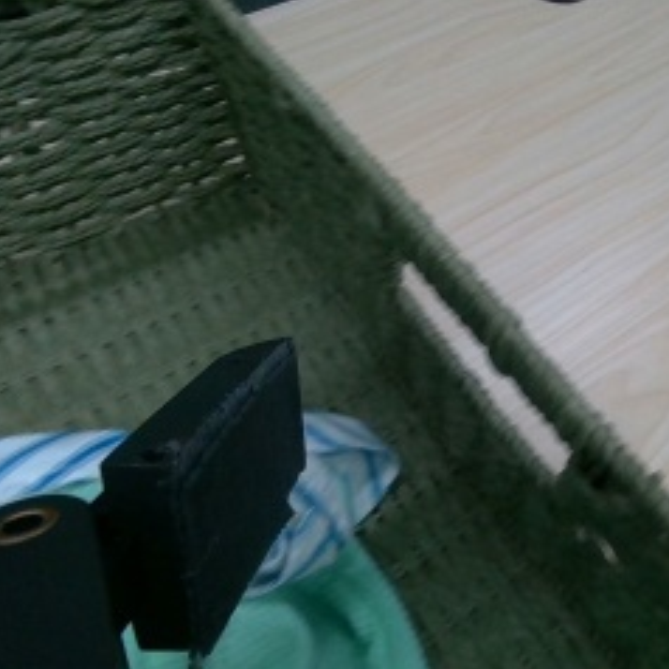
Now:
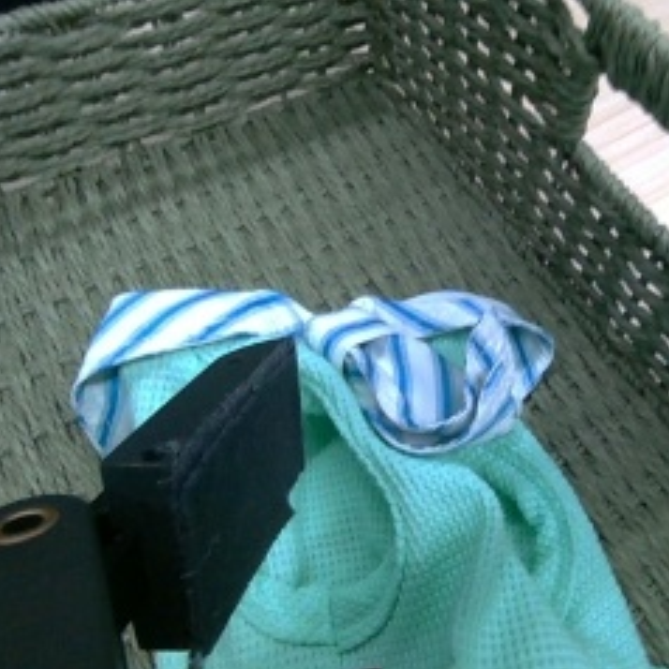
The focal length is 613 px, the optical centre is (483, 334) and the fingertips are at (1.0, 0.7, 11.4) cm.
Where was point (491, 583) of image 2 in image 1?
out of view
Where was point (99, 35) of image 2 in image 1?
out of view
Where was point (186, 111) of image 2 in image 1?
[57, 227]
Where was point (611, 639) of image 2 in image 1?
out of view
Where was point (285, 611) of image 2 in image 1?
out of view
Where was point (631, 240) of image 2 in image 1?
[446, 377]
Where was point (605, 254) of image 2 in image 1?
[434, 381]
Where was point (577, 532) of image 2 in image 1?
[402, 650]
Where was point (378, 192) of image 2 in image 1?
[246, 303]
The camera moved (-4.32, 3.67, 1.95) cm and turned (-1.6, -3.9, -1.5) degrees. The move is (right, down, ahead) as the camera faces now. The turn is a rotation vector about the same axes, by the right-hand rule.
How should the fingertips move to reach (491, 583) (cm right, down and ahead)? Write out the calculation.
Match in image 1: out of view, so can't triangulate
Depth ≈ 14.8 cm
Right of the camera = (x − centre x) × depth ÷ focal length = (491 − 483) × 14.8 ÷ 613 = 0.2 cm
Down from the camera = (y − centre y) × depth ÷ focal length = (583 − 334) × 14.8 ÷ 613 = 6.0 cm
Offset = (right, down, depth) − fingertips = (0.2, 6.0, 14.8) − (1.0, 0.7, 11.4) = (-0.8, 5.3, 3.4) cm
Would closing now pinch that exact spot? no
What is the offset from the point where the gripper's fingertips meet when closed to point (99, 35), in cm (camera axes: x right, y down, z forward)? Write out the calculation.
Match in image 1: out of view, so can't triangulate
Depth ≈ 22.7 cm
Right of the camera ≈ -14.4 cm
Down from the camera ≈ -11.3 cm
Offset = (right, down, depth) − fingertips = (-14.4, -11.3, 22.7) − (1.0, 0.7, 11.4) = (-15.4, -12.0, 11.3) cm
Would closing now pinch that exact spot? no
